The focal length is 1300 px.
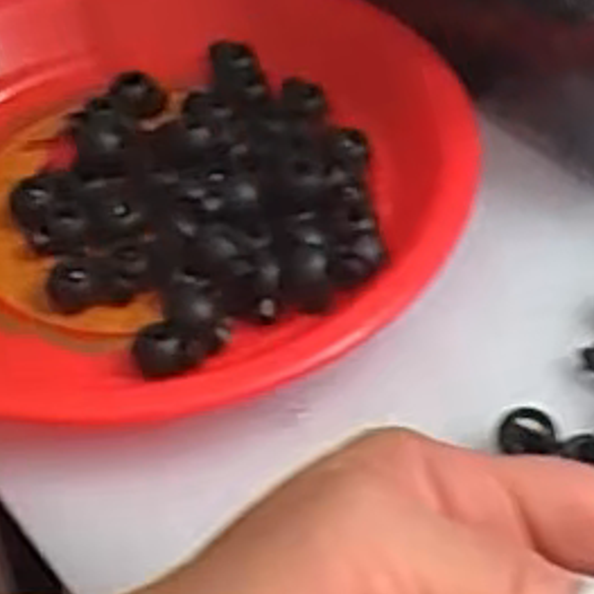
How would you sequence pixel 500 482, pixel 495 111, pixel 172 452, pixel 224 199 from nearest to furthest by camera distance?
pixel 500 482, pixel 172 452, pixel 224 199, pixel 495 111

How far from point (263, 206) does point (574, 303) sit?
0.341ft

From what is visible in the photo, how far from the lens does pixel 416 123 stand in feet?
1.514

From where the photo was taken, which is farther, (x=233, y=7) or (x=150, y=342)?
(x=233, y=7)

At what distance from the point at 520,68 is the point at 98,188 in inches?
6.06

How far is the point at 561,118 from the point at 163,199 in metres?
0.137

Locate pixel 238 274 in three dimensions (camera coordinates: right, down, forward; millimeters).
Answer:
(-18, -7, 405)

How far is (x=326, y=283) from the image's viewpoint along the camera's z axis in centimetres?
40.0

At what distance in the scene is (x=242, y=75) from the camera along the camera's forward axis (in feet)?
1.574

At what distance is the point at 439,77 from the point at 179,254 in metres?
0.117

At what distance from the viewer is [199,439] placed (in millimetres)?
364

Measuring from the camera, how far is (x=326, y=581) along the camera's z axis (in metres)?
0.238

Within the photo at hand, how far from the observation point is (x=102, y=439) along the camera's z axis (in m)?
0.368

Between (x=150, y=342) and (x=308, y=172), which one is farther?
(x=308, y=172)

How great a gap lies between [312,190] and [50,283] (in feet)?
0.294

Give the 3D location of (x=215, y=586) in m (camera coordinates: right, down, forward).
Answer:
(-0.016, 0.055, 0.247)

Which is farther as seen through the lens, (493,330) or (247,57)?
(247,57)

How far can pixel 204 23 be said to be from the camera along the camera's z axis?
0.510 m

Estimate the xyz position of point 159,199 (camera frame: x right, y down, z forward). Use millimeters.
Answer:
(-45, -32, 427)

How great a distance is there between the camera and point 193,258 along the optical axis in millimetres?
412

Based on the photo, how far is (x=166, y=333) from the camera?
1.283 feet

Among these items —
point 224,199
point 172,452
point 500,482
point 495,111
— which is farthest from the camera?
point 495,111

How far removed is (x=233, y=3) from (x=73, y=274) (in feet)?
0.487
